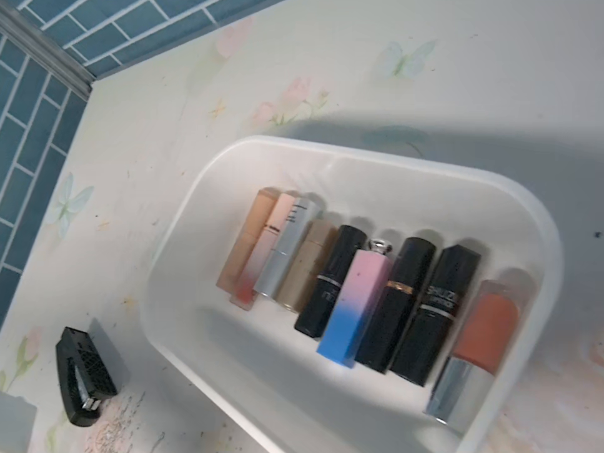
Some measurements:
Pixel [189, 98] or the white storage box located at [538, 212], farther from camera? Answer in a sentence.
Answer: From the camera's viewpoint, the farther of pixel [189, 98] and the white storage box located at [538, 212] is pixel [189, 98].
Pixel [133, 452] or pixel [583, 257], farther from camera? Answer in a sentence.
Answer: From the camera's viewpoint, the farther of pixel [133, 452] and pixel [583, 257] is pixel [133, 452].
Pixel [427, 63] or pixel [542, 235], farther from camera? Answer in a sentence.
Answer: From the camera's viewpoint, the farther of pixel [427, 63] and pixel [542, 235] is pixel [427, 63].
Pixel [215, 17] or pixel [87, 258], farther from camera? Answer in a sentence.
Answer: From the camera's viewpoint, the farther of pixel [215, 17] and pixel [87, 258] is pixel [215, 17].
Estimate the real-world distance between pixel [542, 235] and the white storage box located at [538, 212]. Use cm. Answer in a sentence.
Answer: The real-world distance between pixel [542, 235] and the white storage box located at [538, 212] is approximately 1.0 centimetres.
